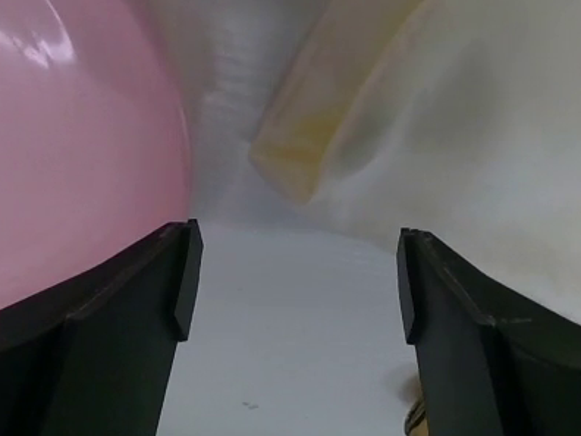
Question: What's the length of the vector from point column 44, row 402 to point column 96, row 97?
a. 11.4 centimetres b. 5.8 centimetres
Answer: a.

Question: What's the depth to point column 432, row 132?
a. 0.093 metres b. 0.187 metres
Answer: b.

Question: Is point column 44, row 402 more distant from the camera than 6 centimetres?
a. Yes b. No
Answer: a.

